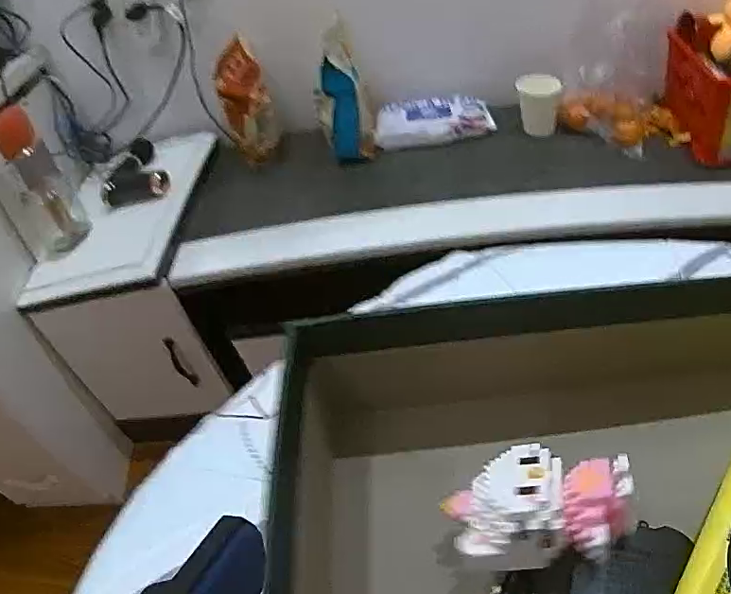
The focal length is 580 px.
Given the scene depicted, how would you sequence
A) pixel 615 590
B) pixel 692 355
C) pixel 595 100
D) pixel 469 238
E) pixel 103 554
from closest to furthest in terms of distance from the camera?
pixel 615 590
pixel 692 355
pixel 103 554
pixel 469 238
pixel 595 100

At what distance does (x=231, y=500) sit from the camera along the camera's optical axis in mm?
219

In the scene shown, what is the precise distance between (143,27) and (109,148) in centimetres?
26.8

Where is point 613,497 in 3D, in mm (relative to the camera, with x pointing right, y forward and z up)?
(73, 157, -61)

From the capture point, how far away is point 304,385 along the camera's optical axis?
0.644 ft

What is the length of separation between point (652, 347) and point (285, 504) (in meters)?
0.136

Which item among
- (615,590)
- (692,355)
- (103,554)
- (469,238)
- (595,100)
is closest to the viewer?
(615,590)

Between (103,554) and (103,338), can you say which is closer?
(103,554)

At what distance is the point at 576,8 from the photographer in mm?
836

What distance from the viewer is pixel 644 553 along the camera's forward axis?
150mm

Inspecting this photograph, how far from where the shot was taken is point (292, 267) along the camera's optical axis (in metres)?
0.815

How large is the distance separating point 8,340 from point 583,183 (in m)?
0.942

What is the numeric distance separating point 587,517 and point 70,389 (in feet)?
3.435

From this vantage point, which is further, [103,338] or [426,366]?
[103,338]

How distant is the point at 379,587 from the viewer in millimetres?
180

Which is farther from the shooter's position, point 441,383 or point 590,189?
point 590,189

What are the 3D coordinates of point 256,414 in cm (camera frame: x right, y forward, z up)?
(-4.8, 24.7, -4.9)

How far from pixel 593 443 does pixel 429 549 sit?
0.072m

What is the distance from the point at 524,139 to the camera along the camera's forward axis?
0.911m

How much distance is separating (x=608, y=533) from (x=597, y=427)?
56 millimetres

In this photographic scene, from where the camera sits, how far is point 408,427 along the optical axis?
0.216 metres

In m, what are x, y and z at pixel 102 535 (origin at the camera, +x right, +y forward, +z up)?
(-0.556, 1.028, -0.454)

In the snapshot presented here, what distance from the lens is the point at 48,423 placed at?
91.2 centimetres
